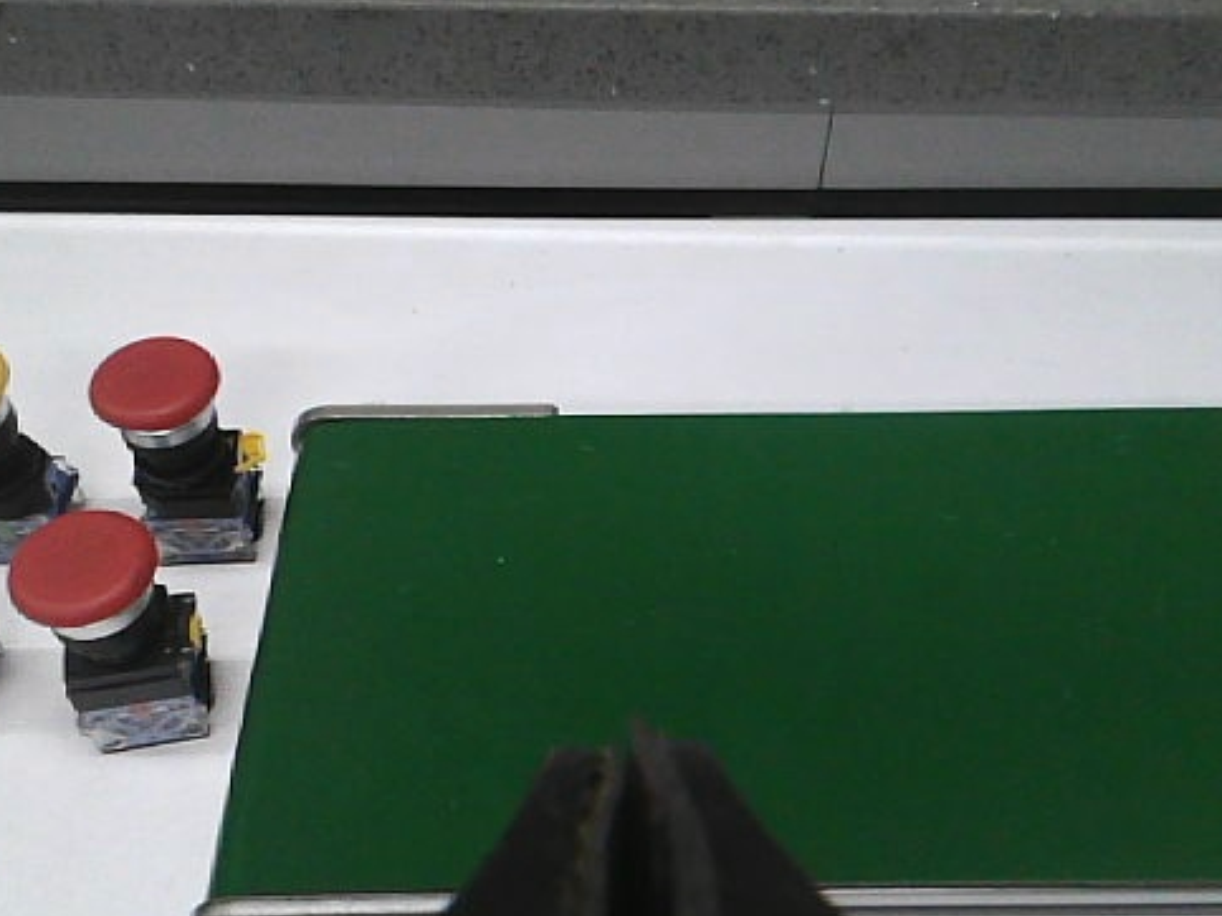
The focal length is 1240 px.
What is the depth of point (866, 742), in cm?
30.4
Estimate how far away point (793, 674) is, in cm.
31.7
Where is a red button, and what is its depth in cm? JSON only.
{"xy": [155, 383], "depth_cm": 37.2}
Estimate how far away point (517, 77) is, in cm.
49.0
